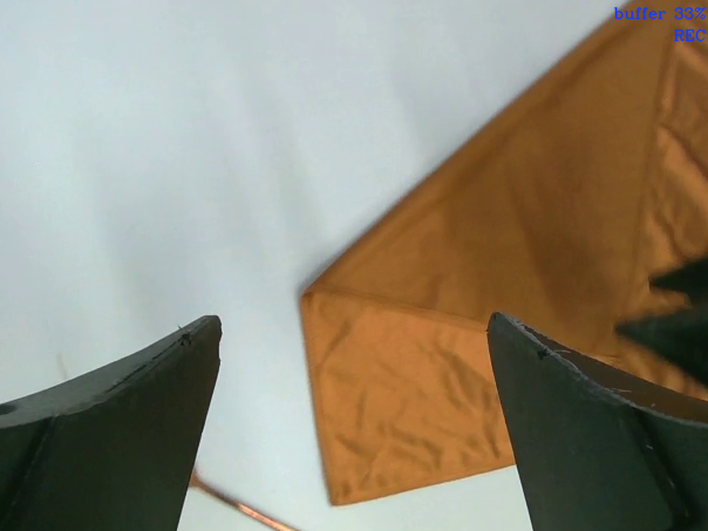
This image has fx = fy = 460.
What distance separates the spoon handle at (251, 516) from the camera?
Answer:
~34.6cm.
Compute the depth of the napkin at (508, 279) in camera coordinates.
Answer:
~40.6cm.
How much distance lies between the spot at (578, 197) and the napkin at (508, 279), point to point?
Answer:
~10.9cm.
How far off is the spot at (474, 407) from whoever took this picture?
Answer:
~38.7cm.
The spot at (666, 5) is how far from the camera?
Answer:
~46.8cm.
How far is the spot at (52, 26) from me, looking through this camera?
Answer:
~35.6cm.
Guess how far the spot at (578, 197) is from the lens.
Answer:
~42.8cm.
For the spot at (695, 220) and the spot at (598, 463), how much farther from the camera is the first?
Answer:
~36.9cm.
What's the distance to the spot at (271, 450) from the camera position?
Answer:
~35.4cm.
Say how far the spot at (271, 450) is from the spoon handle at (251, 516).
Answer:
~5.0cm.
